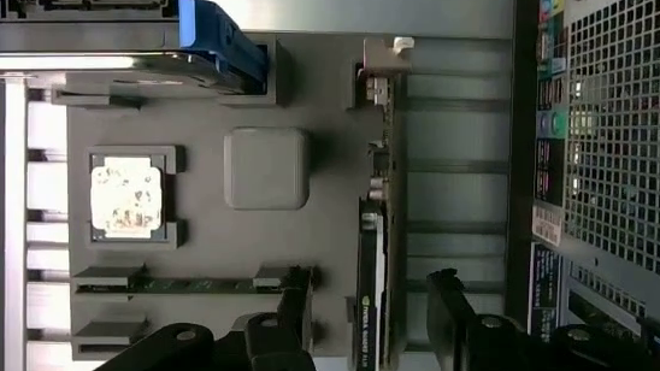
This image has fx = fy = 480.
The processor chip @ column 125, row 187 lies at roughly 28.8 centimetres from the camera.
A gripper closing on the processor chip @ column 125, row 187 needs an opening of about 4.3 centimetres.
